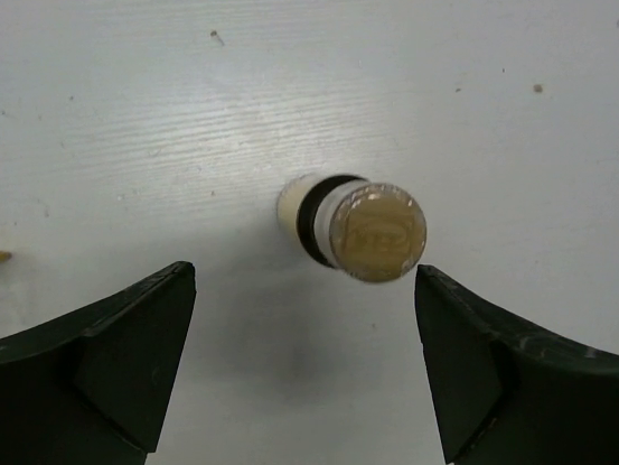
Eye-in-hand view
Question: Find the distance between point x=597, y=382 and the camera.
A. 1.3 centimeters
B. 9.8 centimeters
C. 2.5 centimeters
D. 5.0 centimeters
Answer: D

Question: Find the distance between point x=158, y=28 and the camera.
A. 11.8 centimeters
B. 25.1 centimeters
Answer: B

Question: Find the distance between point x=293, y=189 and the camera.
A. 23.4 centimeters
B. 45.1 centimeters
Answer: A

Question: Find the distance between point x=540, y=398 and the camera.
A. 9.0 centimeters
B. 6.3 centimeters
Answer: B

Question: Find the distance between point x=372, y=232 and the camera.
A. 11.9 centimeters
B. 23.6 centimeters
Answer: A

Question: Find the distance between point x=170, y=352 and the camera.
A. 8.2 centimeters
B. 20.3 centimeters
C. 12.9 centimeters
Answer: C

